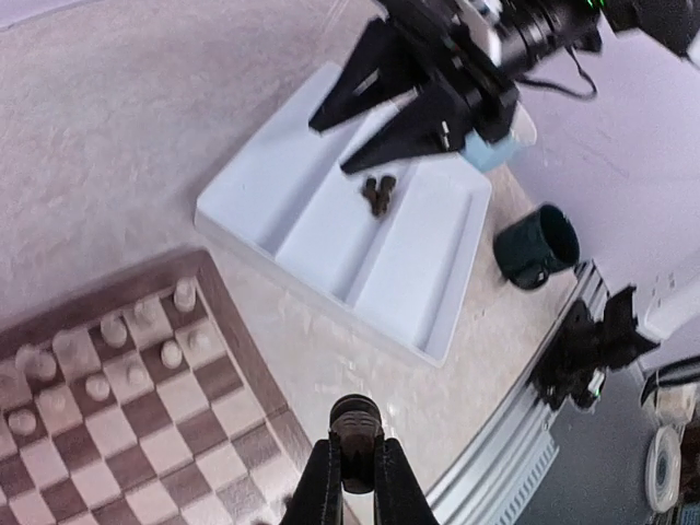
the surface at (407, 315) distance to camera: 38.9 centimetres
the surface at (481, 185) z-depth: 48.6 centimetres
camera range to the surface at (339, 193): 40.3 centimetres
nearer of the surface at (474, 178) and the surface at (347, 299): the surface at (347, 299)
the surface at (560, 216) depth: 45.4 centimetres
